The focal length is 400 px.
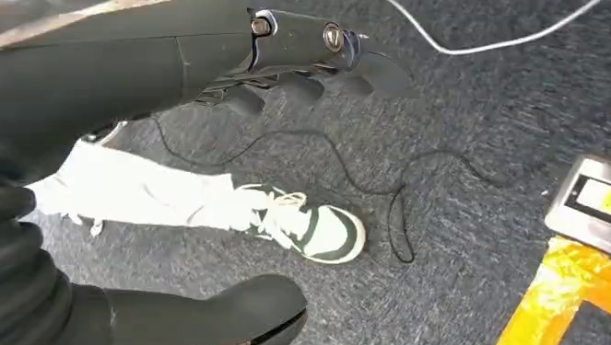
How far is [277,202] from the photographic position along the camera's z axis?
68.4cm

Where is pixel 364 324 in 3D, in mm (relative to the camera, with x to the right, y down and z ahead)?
(94, 243, 623)

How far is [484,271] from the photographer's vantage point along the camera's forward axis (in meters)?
0.559

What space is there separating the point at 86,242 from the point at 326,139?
2.512ft

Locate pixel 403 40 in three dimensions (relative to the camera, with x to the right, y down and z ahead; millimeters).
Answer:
(189, -257, 766)

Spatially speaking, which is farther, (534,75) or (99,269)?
(99,269)

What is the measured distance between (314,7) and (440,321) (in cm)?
73.4

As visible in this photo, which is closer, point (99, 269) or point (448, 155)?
point (448, 155)

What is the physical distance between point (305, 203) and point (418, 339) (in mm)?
280

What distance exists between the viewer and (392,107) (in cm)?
72.9

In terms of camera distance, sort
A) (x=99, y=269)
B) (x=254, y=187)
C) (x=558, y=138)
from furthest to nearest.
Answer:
(x=99, y=269) > (x=254, y=187) > (x=558, y=138)

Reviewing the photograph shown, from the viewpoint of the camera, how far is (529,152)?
22.84 inches

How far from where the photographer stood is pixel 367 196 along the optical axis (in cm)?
69.3

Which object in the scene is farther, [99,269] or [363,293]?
[99,269]

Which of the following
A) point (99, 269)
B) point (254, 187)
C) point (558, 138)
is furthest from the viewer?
point (99, 269)

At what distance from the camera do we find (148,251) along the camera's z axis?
947 millimetres

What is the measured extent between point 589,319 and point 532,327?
65mm

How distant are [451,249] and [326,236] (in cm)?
19.5

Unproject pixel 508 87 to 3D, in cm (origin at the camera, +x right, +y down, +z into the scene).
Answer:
(32.6, -13.6, 63.1)

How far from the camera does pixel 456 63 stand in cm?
69.1

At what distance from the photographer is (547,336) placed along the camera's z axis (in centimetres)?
49.3

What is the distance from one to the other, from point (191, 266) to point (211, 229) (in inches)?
3.58

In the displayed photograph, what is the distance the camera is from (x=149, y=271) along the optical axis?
920mm
